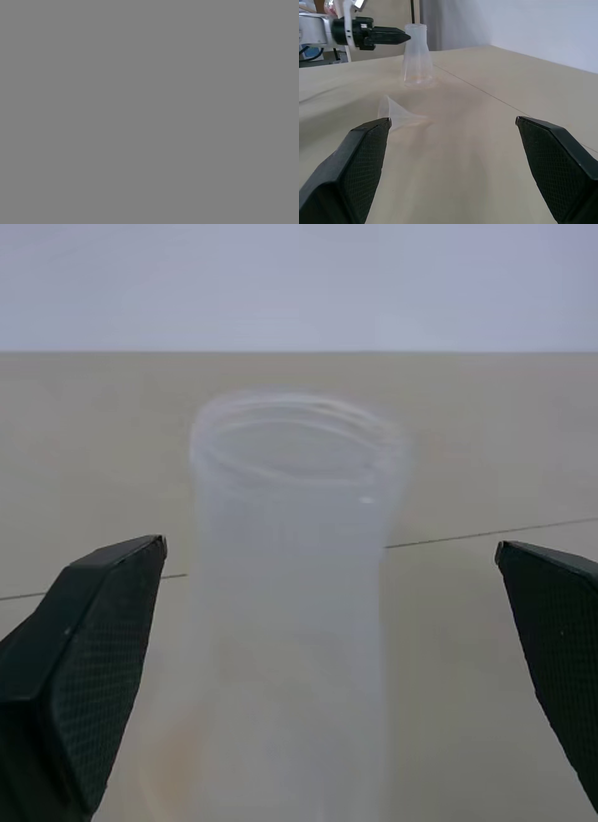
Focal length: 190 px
Say the depth of the surface at (503, 98). I need it in inches. Just the number. Answer: 15.6
Q: distance between the surface at (413, 53) and the surface at (398, 83) in inches? Just the number. Answer: 4.3
14 inches: is the surface at (451, 88) farther than that from the camera? Answer yes or no. Answer: Yes.
Tell me the distance from the viewpoint to the surface at (398, 83). I need it in inches. Just the number. Answer: 18.7
Tell me which of the surface at (557, 181) and the surface at (468, 134) is more distant from the lens. Answer: surface at (468, 134)
